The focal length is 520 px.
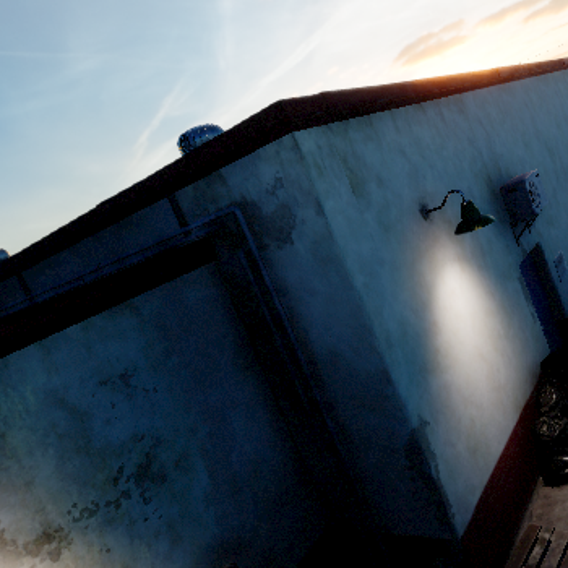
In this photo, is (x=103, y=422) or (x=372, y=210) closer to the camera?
(x=103, y=422)

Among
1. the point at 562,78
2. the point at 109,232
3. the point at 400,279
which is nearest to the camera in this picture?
the point at 400,279

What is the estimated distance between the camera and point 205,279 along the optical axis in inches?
215

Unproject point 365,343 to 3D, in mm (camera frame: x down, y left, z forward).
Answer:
(520, -754, 4661)

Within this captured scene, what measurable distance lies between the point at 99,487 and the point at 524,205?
6001 mm

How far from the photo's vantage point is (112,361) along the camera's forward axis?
15.5 ft

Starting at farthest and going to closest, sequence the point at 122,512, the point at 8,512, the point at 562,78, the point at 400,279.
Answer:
the point at 562,78 > the point at 400,279 > the point at 122,512 > the point at 8,512

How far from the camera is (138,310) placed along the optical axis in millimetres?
4944

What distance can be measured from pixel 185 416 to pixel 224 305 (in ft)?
3.69

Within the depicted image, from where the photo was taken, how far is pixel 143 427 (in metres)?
4.80

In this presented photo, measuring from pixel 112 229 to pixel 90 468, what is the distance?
119 inches

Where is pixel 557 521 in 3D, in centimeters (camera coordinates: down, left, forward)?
(257, -297, 546)

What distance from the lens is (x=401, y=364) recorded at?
476cm

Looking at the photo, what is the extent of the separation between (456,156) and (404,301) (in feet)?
8.31

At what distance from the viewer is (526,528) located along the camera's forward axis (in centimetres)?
542

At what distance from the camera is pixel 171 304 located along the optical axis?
16.9ft

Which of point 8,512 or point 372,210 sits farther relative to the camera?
point 372,210

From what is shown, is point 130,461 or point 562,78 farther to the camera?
point 562,78

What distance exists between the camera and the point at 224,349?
18.0 feet

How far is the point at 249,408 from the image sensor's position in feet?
18.2

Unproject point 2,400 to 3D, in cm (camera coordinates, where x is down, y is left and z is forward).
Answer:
(80, 195, 417)

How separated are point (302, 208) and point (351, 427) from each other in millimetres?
2229

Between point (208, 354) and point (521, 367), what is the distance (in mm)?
4007
